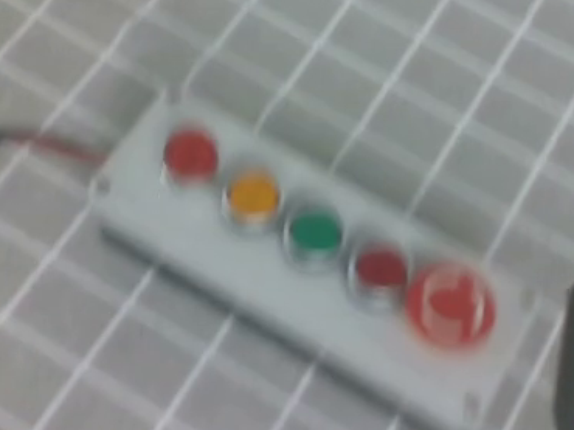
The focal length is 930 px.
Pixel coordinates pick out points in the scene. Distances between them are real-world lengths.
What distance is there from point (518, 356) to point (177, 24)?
0.27 meters

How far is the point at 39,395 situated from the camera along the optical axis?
45.6 cm

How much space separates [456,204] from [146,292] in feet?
0.57

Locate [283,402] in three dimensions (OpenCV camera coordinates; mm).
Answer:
(-2, 92, 464)

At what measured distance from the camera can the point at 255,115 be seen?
0.52m

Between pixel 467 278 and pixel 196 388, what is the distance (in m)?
0.15

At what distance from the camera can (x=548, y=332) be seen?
490 millimetres

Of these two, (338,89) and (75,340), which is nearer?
(75,340)

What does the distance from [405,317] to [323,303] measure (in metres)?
0.04

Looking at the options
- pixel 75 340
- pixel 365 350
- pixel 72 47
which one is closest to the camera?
pixel 365 350

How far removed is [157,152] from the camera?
43.6 centimetres

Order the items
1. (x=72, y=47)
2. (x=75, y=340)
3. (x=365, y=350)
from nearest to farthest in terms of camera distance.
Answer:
(x=365, y=350), (x=75, y=340), (x=72, y=47)

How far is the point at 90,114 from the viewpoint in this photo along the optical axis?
51.6cm

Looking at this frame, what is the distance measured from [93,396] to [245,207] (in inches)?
4.94

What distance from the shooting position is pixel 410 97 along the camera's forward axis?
537mm

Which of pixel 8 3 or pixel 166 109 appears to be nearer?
pixel 166 109

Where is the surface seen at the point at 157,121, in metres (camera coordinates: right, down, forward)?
(-0.062, -0.045, 0.444)

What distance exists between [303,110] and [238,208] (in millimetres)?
128

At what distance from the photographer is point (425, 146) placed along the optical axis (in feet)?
1.72

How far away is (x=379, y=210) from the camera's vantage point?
1.408 ft

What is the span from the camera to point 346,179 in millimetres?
513

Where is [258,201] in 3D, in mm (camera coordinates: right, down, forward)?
(-13, -6, 417)
